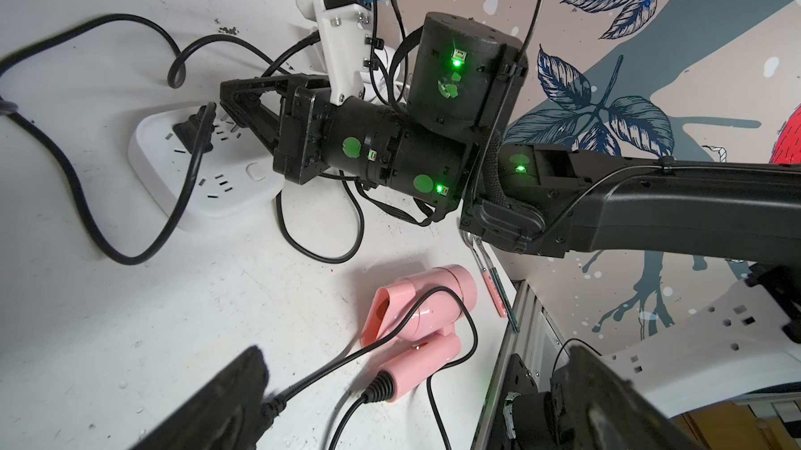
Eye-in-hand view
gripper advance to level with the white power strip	177 millimeters
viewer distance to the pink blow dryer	337 millimeters
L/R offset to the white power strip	left 152 millimeters
